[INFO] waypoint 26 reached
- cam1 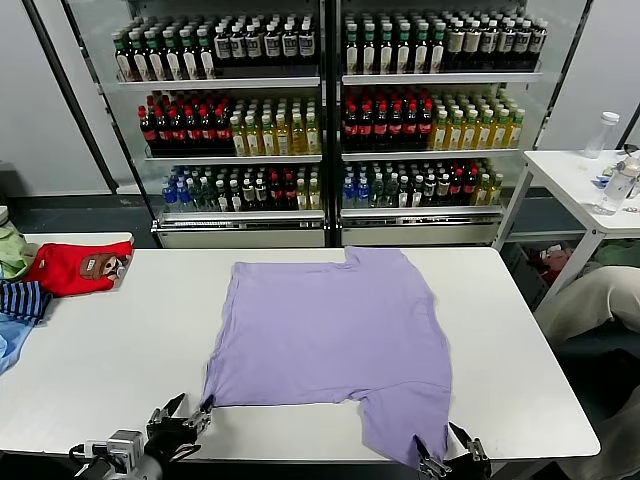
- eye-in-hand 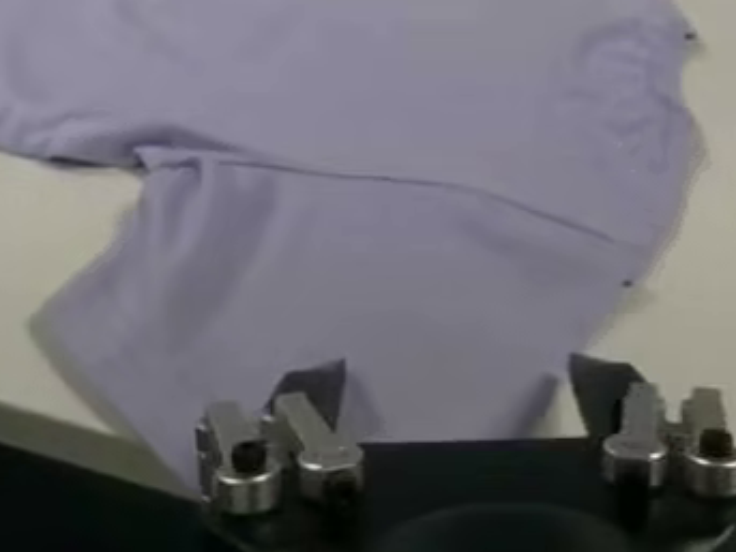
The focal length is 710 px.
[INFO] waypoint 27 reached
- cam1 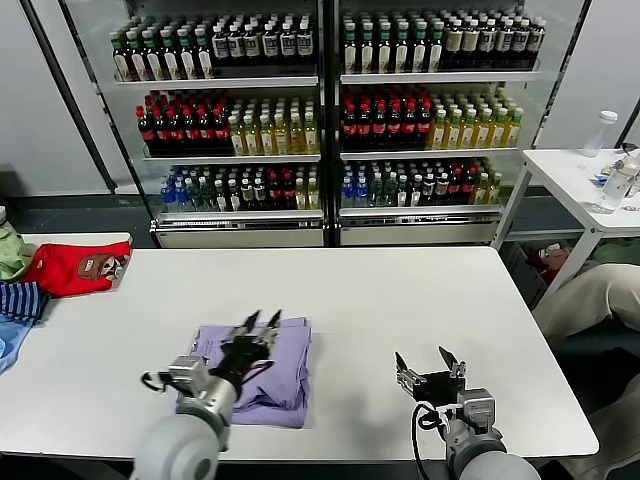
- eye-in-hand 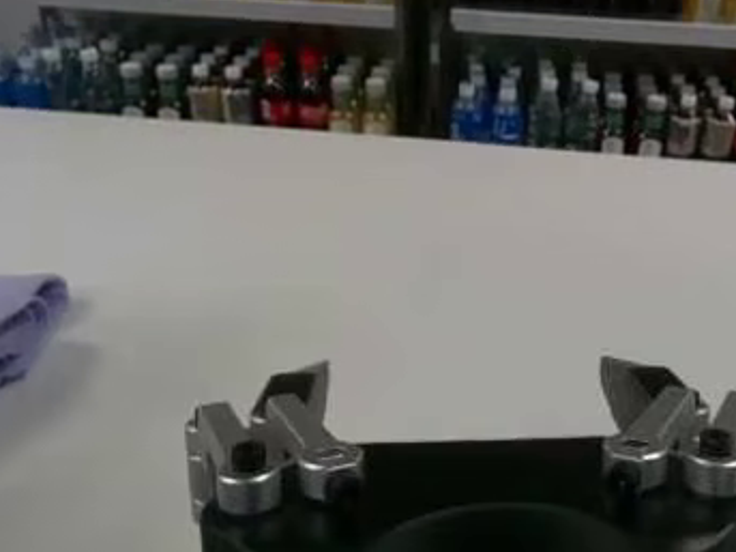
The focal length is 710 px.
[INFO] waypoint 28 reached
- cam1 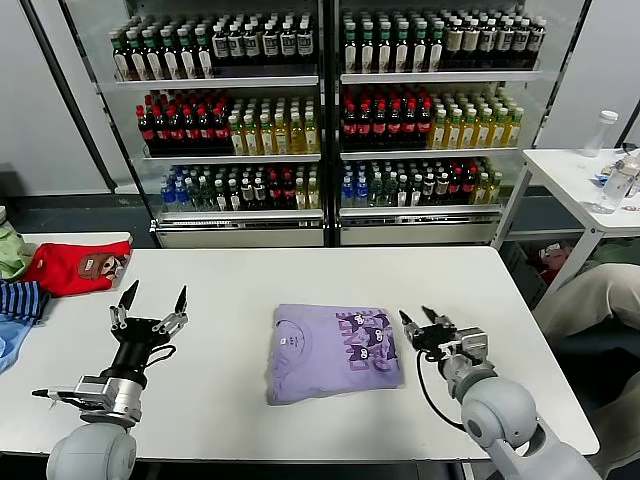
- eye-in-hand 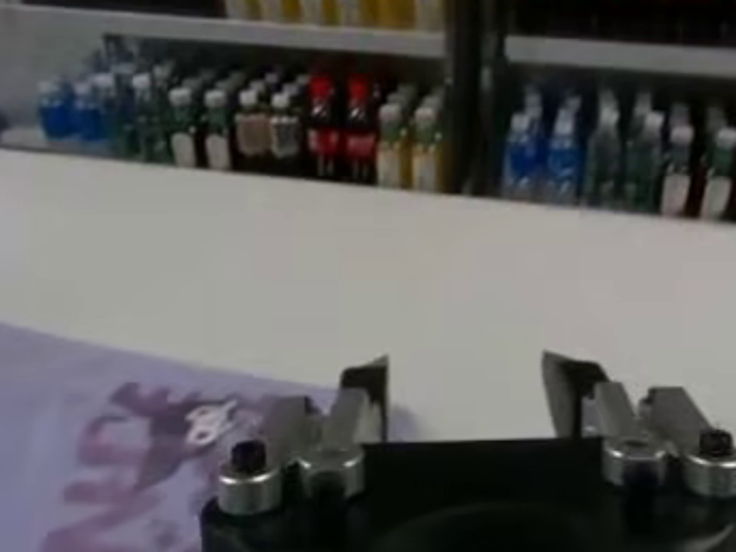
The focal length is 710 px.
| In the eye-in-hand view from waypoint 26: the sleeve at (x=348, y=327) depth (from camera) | 25.9 centimetres |
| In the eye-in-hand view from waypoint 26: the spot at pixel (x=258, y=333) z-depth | 25.7 centimetres |
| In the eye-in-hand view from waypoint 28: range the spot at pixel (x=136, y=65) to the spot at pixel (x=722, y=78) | 123.2 centimetres |
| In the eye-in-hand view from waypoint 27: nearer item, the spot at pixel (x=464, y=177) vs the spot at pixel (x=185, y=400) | the spot at pixel (x=185, y=400) |
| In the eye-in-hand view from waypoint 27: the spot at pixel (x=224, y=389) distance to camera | 37.7 centimetres |
